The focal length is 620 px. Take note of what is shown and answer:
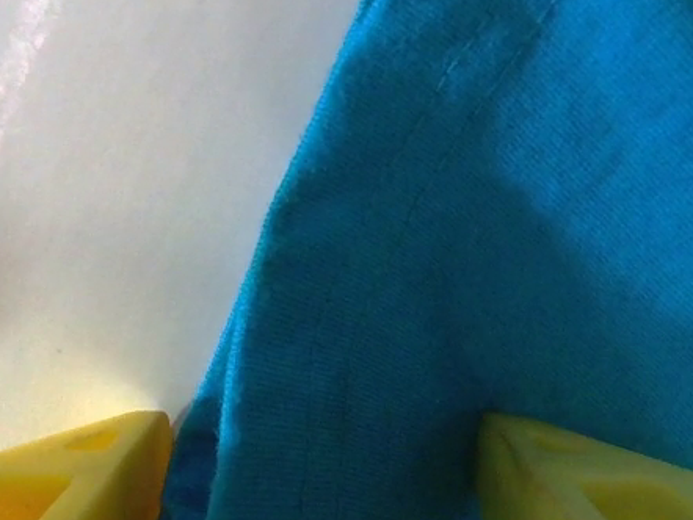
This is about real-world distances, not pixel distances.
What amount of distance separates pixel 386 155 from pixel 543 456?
0.138 feet

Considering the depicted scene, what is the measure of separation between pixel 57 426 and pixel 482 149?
0.242 feet

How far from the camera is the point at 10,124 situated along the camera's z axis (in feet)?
0.26

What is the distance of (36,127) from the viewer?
0.258 feet

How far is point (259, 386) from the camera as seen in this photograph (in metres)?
0.08

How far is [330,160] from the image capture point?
7.5cm

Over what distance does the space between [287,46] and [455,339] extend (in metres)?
0.05

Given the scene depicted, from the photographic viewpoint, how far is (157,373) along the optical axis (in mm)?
91

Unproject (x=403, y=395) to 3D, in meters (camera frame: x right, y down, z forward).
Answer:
(0.008, 0.019, 0.089)

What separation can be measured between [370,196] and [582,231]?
30mm

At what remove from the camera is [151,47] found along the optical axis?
0.254 feet

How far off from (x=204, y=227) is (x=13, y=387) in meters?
0.04

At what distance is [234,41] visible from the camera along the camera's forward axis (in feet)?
0.26

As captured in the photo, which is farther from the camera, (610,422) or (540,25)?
(610,422)

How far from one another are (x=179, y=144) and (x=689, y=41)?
0.215ft

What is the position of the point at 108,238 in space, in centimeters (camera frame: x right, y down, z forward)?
(-3.3, -0.3, 8.4)

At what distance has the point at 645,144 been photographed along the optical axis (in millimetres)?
81

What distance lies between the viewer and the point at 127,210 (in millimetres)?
84

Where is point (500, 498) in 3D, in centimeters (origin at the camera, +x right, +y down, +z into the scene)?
(2.1, 3.2, 8.6)
